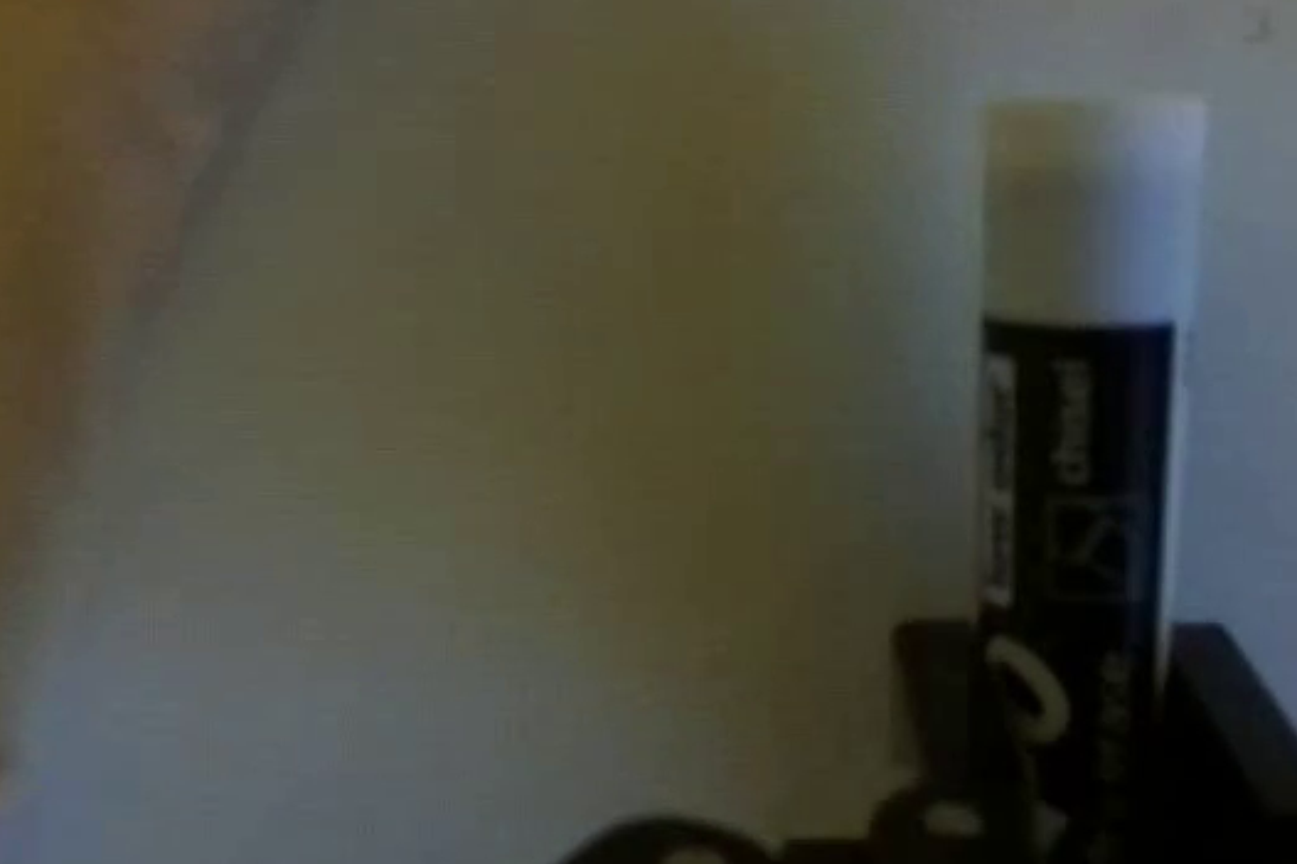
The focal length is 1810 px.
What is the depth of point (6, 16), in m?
0.174
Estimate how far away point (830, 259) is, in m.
0.177
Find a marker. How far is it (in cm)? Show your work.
Pixel: (1086, 156)
Edge pixels: (979, 524), (1171, 528)
Apparent span = sqrt((1171 - 979)**2 + (528 - 524)**2) = 192 px
Real span ~ 1.6 cm
Distance from the camera = focal length * real span / apparent span = 1810 * 1.6 / 192 = 15.1 cm
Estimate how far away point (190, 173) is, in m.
0.177
